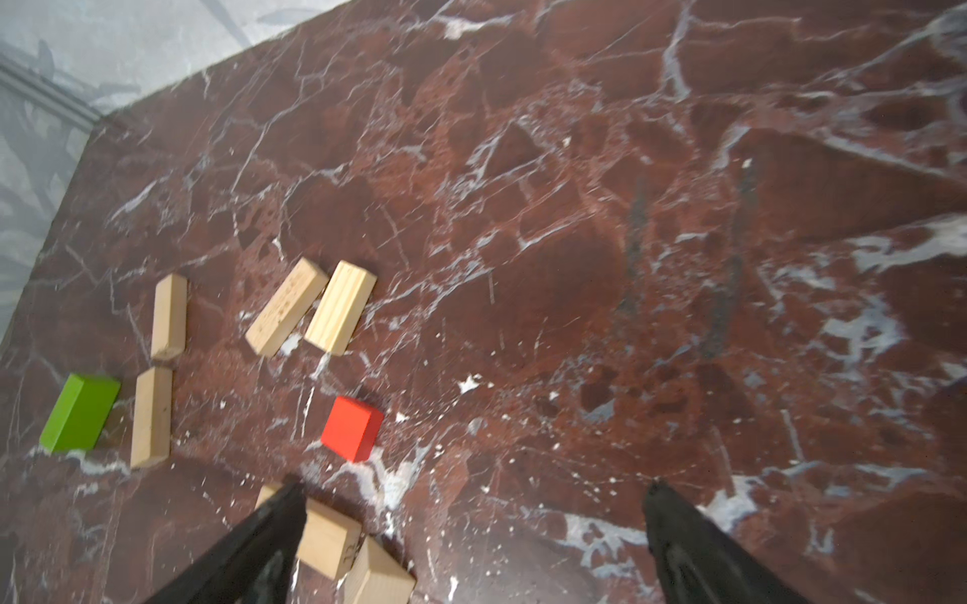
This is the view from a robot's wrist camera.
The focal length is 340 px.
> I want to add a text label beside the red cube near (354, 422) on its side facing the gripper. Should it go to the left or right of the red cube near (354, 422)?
right
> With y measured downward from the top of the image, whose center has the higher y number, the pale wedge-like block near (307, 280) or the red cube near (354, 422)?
the red cube
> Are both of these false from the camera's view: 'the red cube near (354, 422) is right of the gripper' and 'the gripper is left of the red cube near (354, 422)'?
yes
